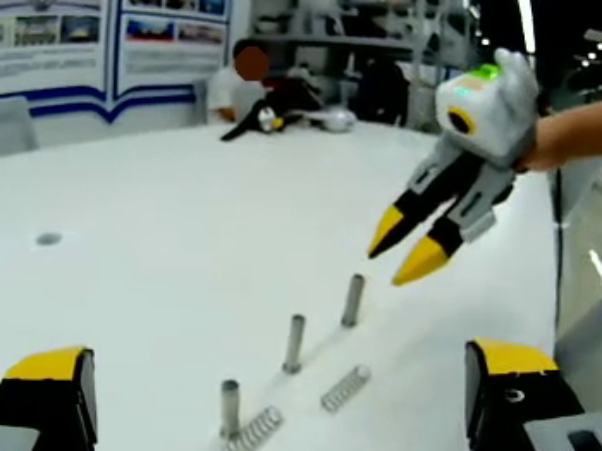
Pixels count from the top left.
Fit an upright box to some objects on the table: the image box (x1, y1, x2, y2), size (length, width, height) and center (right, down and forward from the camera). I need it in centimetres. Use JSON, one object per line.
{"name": "metal cylindrical pin", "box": [220, 380, 239, 439], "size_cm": [0.9, 0.8, 5.7], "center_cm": [-4.6, 12.9, 22.0]}

